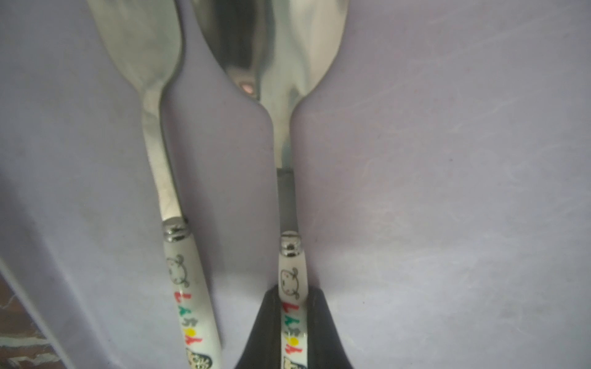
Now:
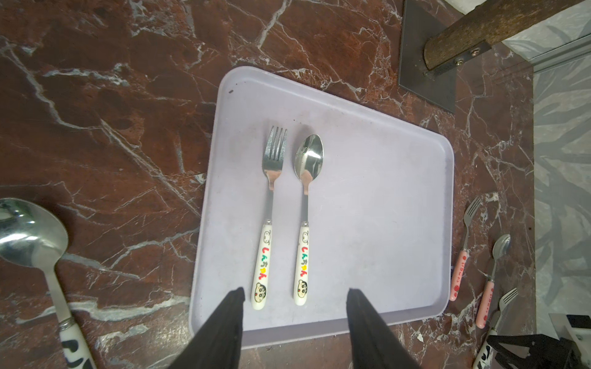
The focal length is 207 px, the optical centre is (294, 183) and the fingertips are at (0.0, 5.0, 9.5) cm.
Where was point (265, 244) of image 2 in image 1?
[178, 287]
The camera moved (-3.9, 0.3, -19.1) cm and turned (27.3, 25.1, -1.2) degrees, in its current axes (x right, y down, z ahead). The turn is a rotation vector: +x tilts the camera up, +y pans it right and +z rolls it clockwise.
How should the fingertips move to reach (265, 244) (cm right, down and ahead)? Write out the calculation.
Match in image 1: (178, 287)
Lens distortion: small
Corrected for the turn = (178, 287) rotated by (-27.3, -25.1, 1.2) degrees = (-232, 672)
Parallax in x = -232 - 265 = -497 px
Pixels from centre = -232 - 294 = -526 px
Depth = (focal length * move right - pixels from centre * move ahead) / parallax = (207 * (-3.9) - (-526) * (-19.1)) / (-497) = (-807.3 - 10046.6) / (-497) = -10853.9 / (-497) = 21.8 cm
Right of the camera: about -3.0 cm
Down from the camera: about 6.0 cm
From the fingertips = (right, down, depth) - fingertips = (-3.0, 6.0, 21.8) - (0.0, 5.0, 9.5) = (-3.0, 1.0, 12.3) cm
Is that point where the fingertips would close? no
